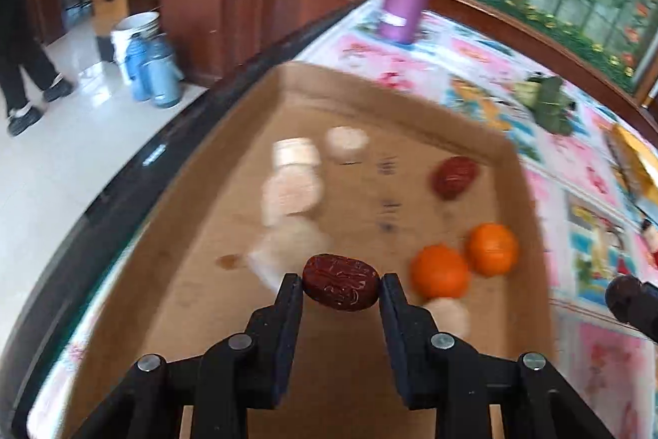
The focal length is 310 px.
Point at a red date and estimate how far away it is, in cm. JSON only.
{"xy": [336, 281], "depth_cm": 11.4}
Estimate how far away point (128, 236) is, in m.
0.151
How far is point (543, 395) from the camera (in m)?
0.049
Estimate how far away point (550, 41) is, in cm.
92.5
